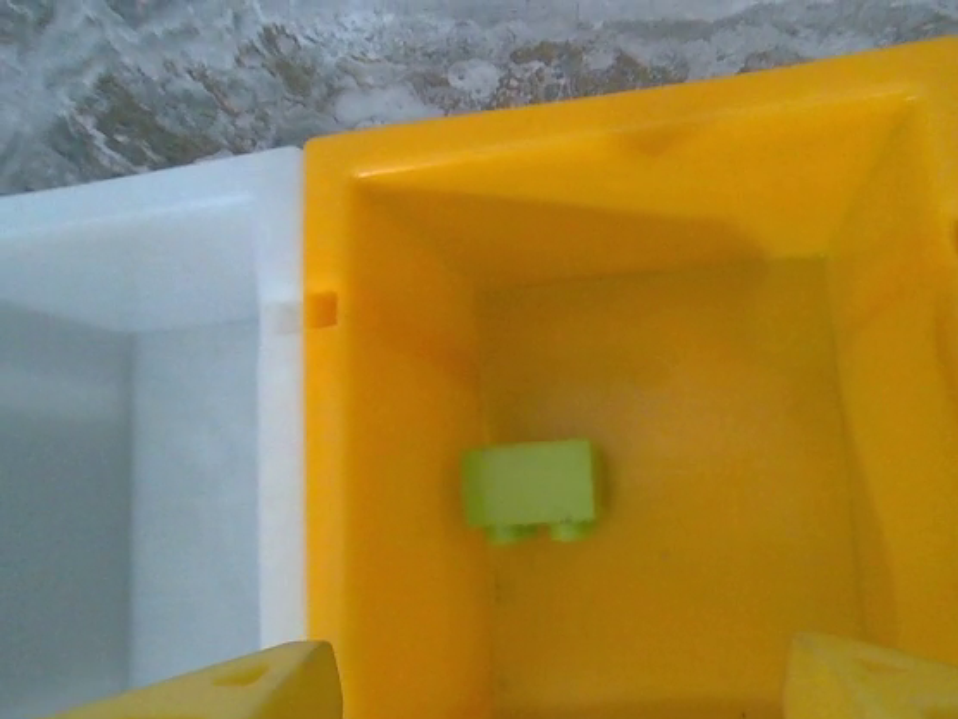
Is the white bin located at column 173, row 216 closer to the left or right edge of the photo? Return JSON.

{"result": "left"}

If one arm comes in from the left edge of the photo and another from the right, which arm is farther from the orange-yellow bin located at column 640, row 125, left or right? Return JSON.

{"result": "left"}

